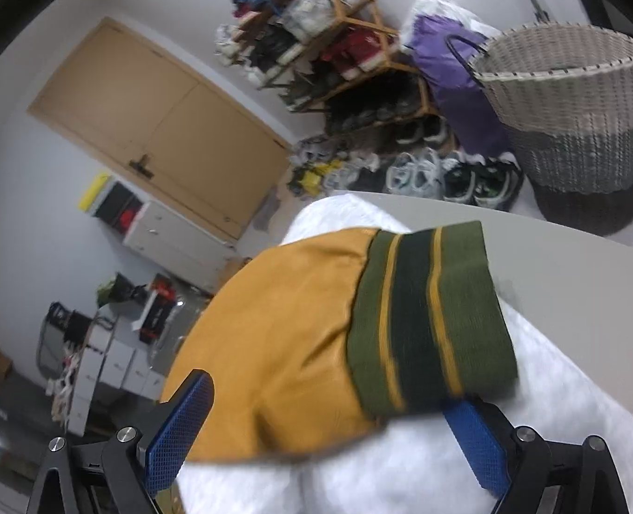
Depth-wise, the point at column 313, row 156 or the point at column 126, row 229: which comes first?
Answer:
The point at column 126, row 229
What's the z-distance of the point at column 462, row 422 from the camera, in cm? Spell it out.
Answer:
Eight centimetres
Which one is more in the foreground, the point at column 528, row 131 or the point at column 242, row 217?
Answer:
The point at column 528, row 131
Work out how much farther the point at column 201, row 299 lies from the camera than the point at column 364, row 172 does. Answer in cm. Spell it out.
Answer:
Thirty-eight centimetres
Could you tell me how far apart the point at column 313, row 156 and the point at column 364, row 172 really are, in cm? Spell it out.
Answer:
Sixty-two centimetres
